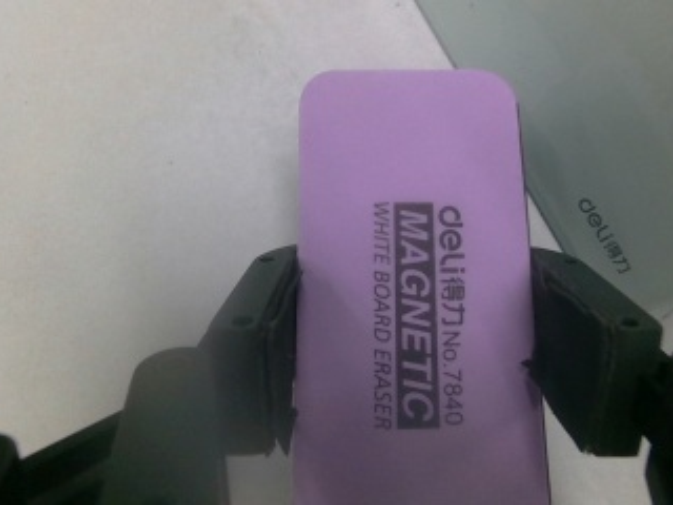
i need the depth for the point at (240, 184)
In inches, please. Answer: about 5.5 inches
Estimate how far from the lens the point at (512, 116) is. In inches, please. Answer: about 3.6 inches
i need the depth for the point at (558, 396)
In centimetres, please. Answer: about 7.9 centimetres
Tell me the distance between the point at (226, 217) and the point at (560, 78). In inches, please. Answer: about 3.9 inches
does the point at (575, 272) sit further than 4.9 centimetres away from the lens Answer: yes
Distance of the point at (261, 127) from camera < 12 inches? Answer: yes
